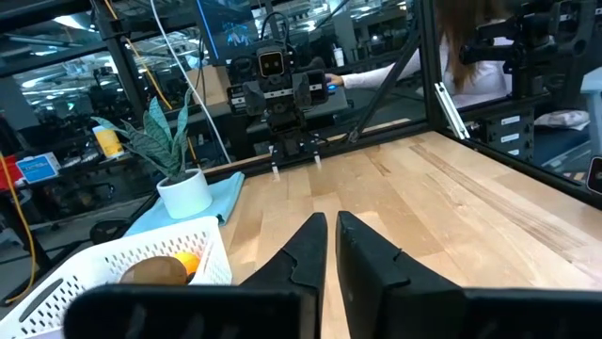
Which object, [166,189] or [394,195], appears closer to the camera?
[394,195]

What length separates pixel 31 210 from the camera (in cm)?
317.9

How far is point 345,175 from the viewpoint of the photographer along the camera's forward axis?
62.4cm

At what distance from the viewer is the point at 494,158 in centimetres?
54.3

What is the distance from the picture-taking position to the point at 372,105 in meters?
0.717

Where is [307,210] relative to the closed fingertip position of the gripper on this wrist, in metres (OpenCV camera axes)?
(-0.005, 0.046, 0.415)

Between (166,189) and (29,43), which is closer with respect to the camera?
(166,189)

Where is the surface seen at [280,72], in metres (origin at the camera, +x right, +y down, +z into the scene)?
(-0.045, -0.191, 0.585)

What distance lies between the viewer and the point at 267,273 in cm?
6.4

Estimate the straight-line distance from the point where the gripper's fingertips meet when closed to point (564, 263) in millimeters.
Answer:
311

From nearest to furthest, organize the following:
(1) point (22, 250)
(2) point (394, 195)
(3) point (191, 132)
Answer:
(2) point (394, 195) < (3) point (191, 132) < (1) point (22, 250)

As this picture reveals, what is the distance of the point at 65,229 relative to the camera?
10.405 ft

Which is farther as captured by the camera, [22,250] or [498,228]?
[22,250]

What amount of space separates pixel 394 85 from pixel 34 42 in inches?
144.06

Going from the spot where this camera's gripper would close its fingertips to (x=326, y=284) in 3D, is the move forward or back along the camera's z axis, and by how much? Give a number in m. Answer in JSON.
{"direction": "forward", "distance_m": 0.236}

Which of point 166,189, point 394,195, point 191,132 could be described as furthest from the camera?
point 191,132

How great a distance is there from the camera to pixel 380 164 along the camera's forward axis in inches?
24.91

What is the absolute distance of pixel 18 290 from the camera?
2.202 metres

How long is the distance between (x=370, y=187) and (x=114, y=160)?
1876 millimetres

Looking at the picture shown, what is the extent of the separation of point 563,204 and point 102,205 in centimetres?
400.8

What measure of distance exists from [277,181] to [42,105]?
11.562ft

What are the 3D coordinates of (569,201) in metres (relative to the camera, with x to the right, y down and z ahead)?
(0.330, 0.037, 0.374)

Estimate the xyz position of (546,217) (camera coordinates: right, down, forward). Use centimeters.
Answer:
(28.7, 5.4, 35.7)

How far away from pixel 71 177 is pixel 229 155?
144.2cm

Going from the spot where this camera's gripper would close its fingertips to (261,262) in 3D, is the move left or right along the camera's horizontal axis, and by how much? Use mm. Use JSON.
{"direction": "left", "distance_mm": 67}

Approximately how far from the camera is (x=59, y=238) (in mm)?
2957

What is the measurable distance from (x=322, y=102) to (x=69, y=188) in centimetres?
378.5
